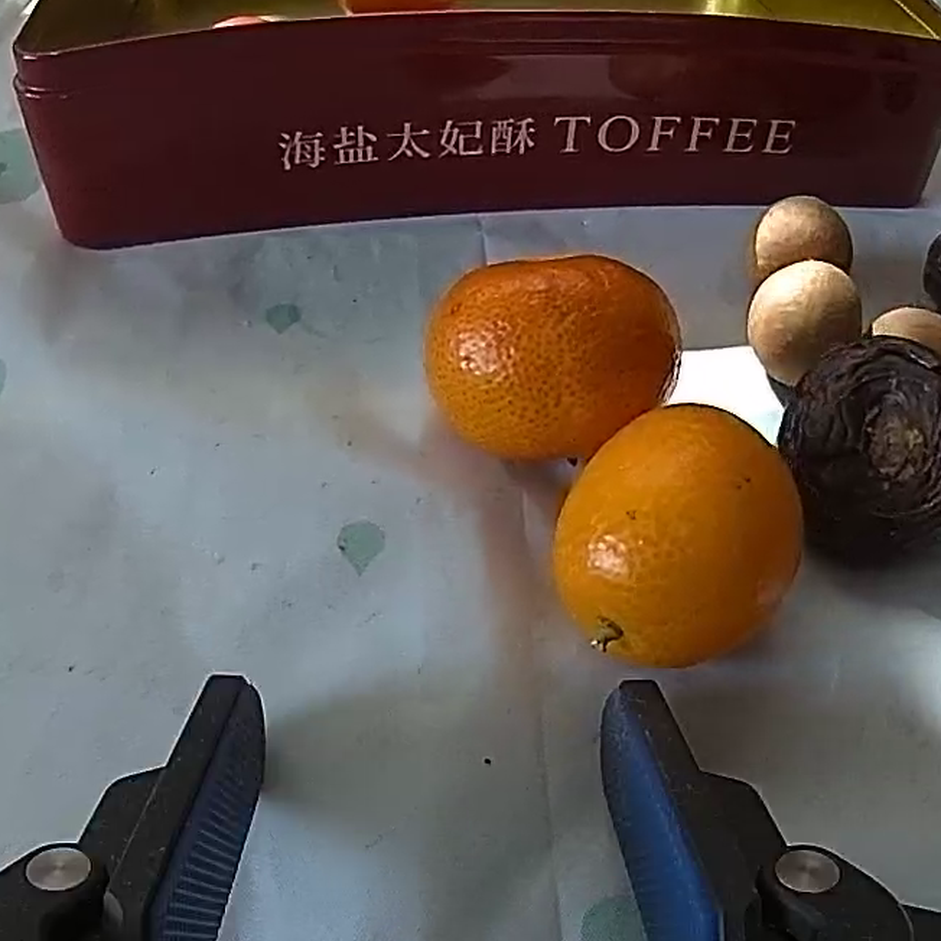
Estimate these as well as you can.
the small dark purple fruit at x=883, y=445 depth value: 13.3 cm
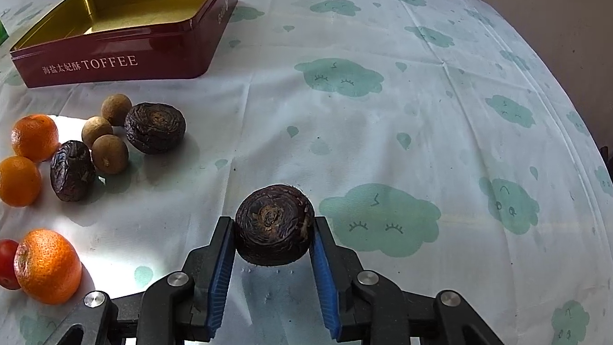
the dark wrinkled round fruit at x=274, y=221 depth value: 11.2 cm
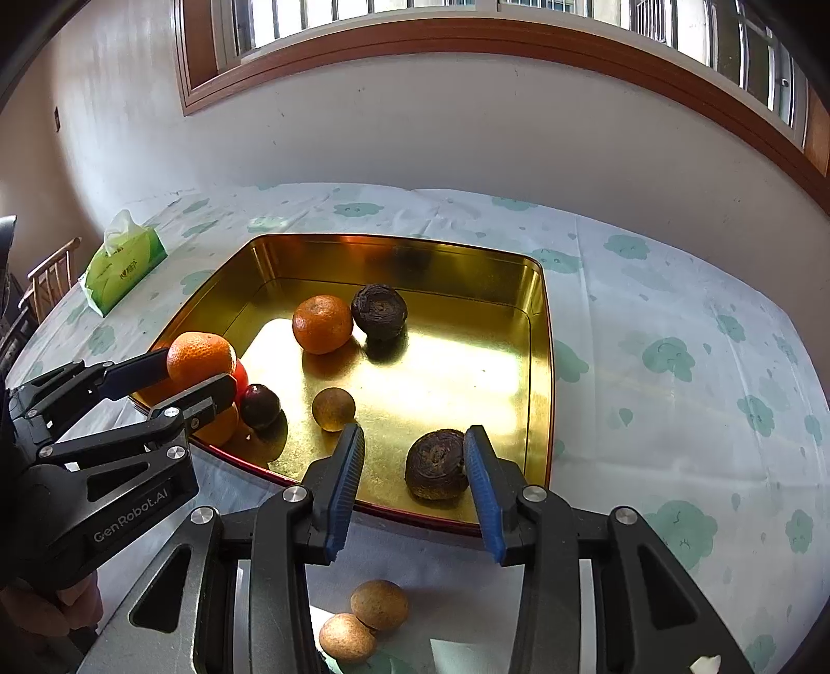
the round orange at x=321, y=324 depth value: 19.8 cm
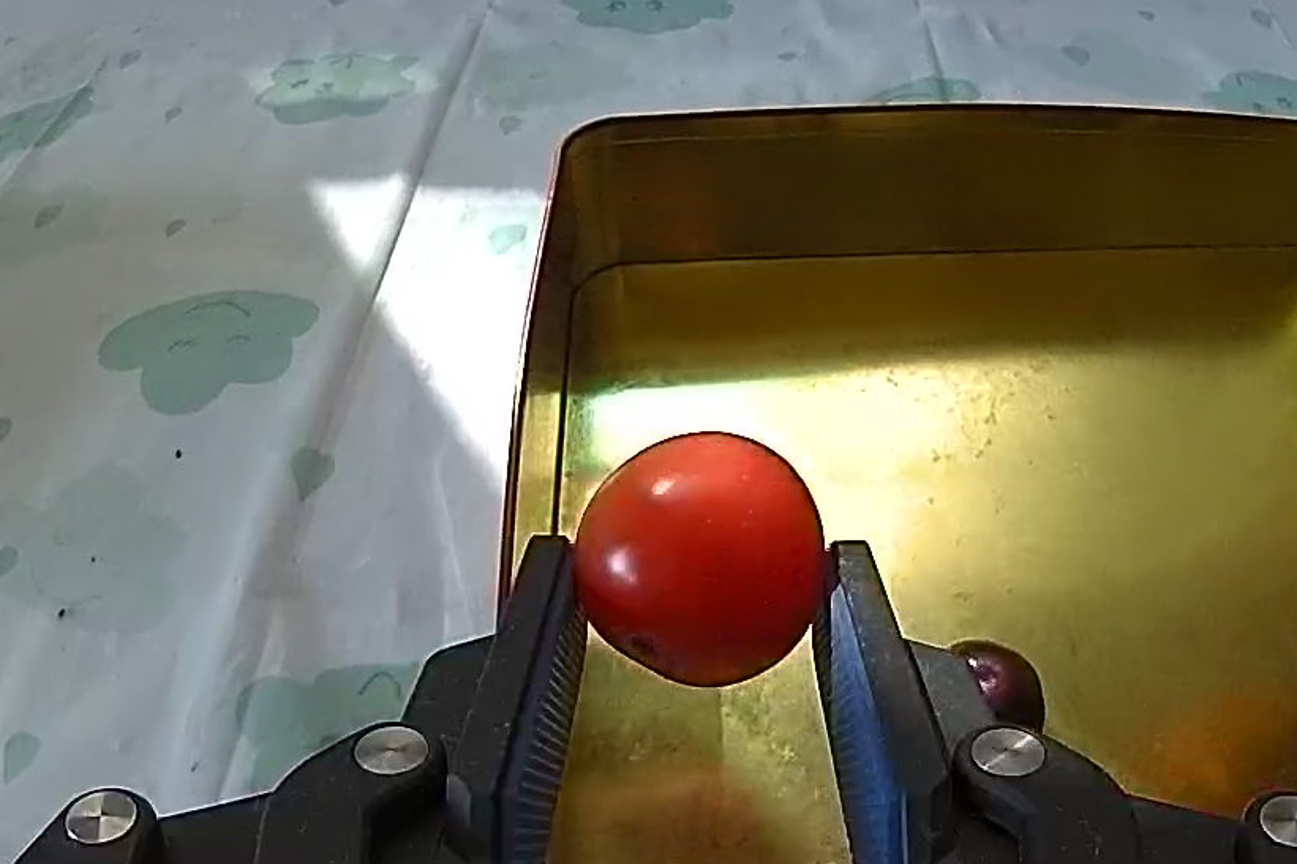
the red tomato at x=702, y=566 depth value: 10.5 cm
